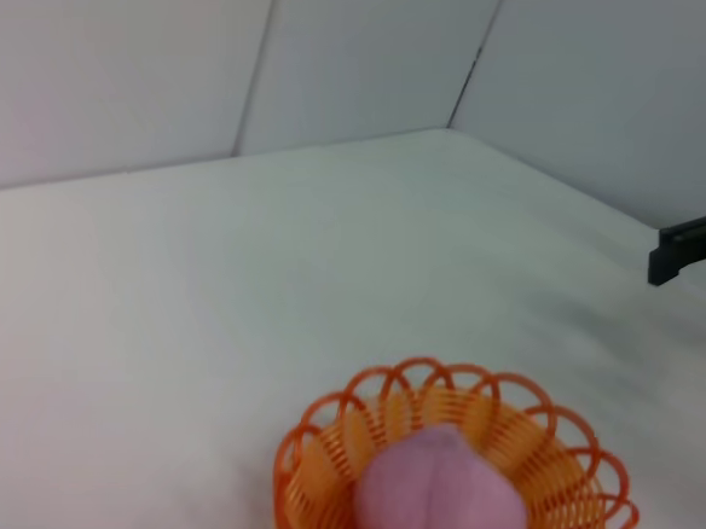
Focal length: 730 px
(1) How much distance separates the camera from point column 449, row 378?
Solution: roughly 13.7 inches
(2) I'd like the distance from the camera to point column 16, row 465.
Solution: roughly 10.7 inches
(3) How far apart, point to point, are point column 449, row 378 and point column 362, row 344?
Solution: roughly 3.0 inches
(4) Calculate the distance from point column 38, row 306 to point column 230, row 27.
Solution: roughly 9.6 inches
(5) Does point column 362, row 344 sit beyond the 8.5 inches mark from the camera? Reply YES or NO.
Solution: YES
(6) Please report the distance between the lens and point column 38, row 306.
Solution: roughly 13.9 inches
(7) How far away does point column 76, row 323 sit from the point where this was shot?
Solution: roughly 13.8 inches
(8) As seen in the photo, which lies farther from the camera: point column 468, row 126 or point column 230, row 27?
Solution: point column 468, row 126
